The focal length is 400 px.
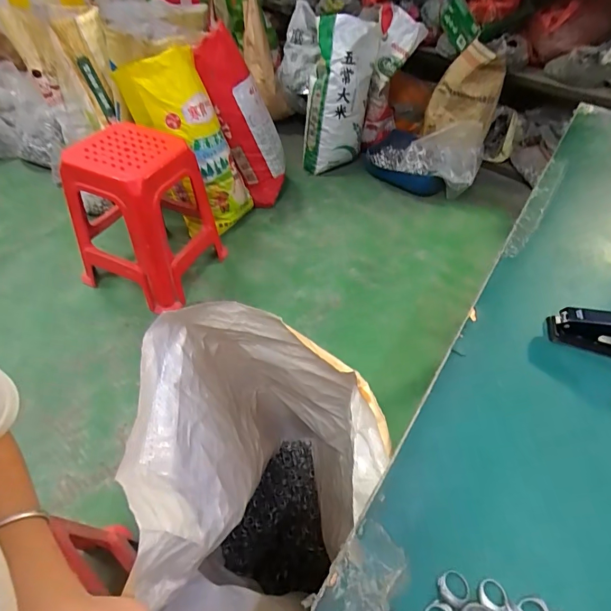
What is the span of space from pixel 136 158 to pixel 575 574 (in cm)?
134.5

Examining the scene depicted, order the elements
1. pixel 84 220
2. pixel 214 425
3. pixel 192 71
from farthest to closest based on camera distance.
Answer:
pixel 192 71
pixel 84 220
pixel 214 425

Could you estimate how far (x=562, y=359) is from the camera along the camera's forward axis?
0.478 m

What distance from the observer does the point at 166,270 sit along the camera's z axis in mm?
1373

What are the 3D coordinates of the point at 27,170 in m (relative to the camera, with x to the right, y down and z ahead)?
(-1.463, -0.712, 2.100)

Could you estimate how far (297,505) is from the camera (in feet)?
3.130

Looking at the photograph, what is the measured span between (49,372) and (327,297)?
98.1 cm

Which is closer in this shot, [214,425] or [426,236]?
[214,425]

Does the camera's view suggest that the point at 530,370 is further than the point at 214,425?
No

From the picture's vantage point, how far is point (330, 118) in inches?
76.89

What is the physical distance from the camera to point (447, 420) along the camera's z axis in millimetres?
410

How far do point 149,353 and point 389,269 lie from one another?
1.217 metres

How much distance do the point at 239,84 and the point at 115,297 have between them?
3.276 ft

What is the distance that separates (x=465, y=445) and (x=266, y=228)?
1494 millimetres

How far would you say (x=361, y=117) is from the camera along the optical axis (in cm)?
195.0

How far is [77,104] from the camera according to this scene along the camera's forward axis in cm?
190.5

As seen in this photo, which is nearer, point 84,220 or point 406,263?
point 84,220

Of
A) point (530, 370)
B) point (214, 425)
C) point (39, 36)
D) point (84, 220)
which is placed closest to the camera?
point (530, 370)

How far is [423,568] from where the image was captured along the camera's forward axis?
1.053 feet

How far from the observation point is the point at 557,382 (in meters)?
0.455

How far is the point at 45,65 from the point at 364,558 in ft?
7.205

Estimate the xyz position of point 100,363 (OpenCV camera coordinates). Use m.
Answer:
(-0.672, 0.192, 1.307)

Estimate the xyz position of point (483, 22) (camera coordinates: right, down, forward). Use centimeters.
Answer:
(77.6, -122.9, 173.3)
